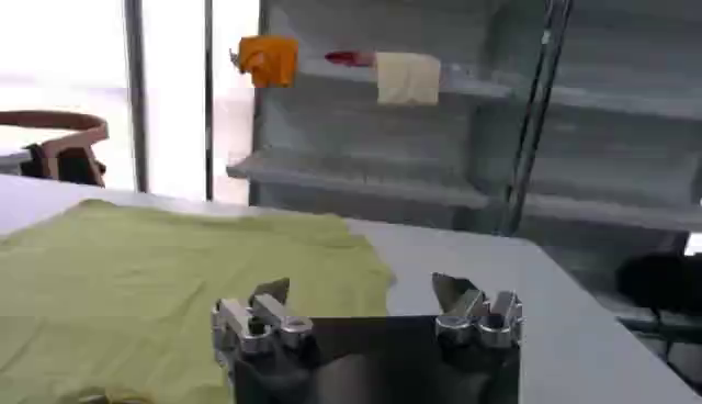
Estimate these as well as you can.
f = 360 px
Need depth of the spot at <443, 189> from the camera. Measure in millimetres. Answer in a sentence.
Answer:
The depth of the spot at <443, 189> is 1294 millimetres.
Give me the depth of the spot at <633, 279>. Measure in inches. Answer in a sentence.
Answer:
In this image, the depth of the spot at <633, 279> is roughly 58.9 inches.
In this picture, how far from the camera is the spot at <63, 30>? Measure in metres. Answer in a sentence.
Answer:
The camera sees the spot at <63, 30> at a depth of 1.760 metres.
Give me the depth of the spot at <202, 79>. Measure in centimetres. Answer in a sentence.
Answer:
The depth of the spot at <202, 79> is 174.5 centimetres.
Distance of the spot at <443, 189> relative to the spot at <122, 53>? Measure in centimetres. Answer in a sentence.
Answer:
The distance of the spot at <122, 53> from the spot at <443, 189> is about 168.8 centimetres.
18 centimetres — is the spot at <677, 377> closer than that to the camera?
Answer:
No
